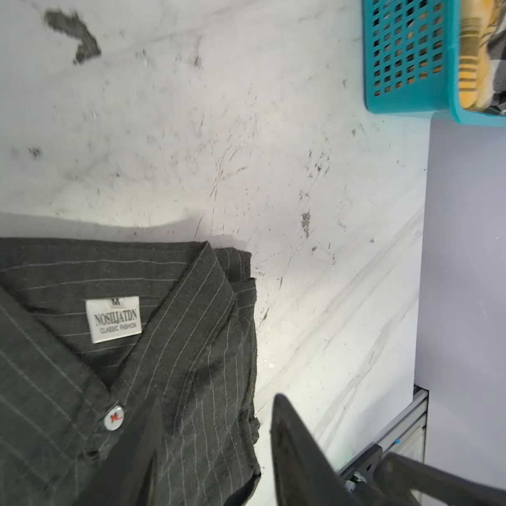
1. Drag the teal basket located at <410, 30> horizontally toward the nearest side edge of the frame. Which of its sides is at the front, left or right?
right
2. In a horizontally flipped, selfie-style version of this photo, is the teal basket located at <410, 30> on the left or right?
left
